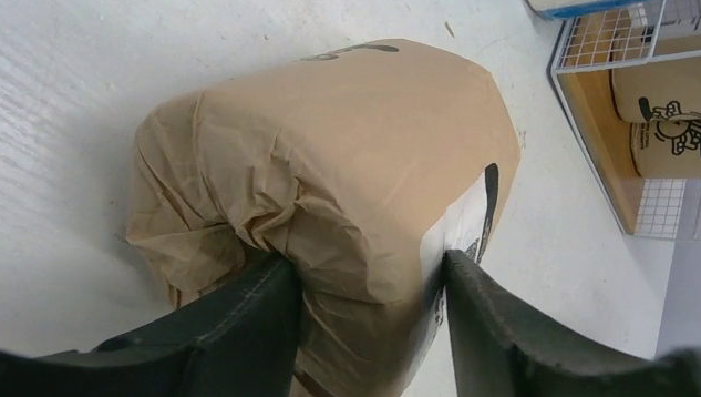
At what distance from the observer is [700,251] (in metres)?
0.804

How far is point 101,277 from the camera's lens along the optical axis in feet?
0.577

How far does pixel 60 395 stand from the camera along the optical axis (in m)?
0.046

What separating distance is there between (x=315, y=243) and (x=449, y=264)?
3.8 centimetres

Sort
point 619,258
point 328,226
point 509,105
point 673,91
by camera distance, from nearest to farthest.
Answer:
point 328,226
point 509,105
point 673,91
point 619,258

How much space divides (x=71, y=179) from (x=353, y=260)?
112 mm

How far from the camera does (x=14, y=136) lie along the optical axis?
157 mm

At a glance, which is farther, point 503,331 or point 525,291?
point 525,291

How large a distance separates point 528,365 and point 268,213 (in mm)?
76

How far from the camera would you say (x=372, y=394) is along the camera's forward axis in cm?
12.7

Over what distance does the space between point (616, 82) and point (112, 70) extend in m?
0.487

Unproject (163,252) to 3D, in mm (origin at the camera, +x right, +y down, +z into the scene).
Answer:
(-54, 16, 143)

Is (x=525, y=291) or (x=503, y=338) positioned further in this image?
(x=525, y=291)

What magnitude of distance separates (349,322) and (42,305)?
10.9 centimetres

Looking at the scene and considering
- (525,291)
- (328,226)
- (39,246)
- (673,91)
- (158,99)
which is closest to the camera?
(328,226)

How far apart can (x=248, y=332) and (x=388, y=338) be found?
41 millimetres

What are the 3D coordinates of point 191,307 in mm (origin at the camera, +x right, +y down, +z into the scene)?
(-31, 21, 96)

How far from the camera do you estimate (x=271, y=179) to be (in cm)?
11.7

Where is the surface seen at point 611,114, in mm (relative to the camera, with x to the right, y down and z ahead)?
(287, -92, 502)

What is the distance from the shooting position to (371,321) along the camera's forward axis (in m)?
0.118

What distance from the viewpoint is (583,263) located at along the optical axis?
19.49 inches

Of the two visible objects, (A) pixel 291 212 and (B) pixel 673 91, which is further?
(B) pixel 673 91

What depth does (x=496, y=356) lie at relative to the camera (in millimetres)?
74
